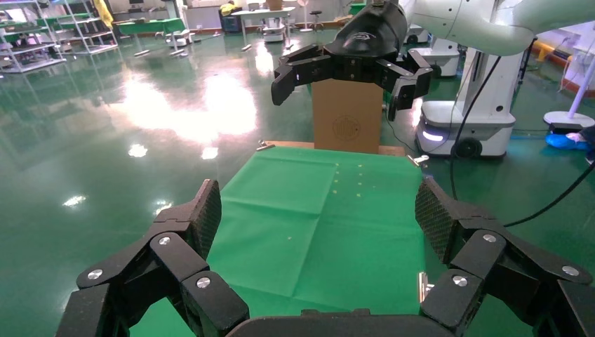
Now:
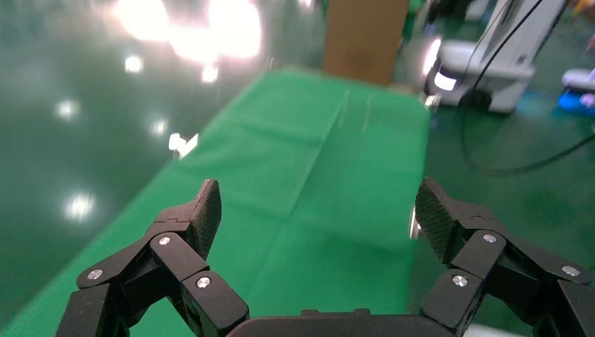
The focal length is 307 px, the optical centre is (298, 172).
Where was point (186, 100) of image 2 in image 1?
[187, 180]
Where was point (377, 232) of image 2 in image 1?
[385, 303]
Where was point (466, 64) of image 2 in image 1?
[449, 120]
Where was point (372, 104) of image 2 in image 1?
[363, 170]
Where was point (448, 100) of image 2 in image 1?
[438, 155]
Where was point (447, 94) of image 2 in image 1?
[437, 149]
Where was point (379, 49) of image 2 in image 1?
[365, 115]
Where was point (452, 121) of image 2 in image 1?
[447, 172]
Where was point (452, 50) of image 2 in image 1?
[434, 110]
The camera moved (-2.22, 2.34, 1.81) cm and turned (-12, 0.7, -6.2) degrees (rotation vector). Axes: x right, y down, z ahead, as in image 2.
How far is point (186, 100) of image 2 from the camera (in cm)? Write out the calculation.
Match in image 1: (187, 180)
Lens distortion: small
With the camera's turn undone = (187, 180) rotated by (12, -0.7, 6.2) degrees = (184, 102)
Disparity in x = 184 − 186 = -2 px, too small to triangulate
Depth by eye ≈ 239.4 cm
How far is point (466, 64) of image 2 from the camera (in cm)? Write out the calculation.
Match in image 1: (449, 120)
Lens distortion: small
With the camera's turn undone = (449, 120) rotated by (12, -0.7, 6.2) degrees = (461, 69)
Disparity in x = 461 − 466 = -5 px, too small to triangulate
Depth by eye ≈ 219.4 cm
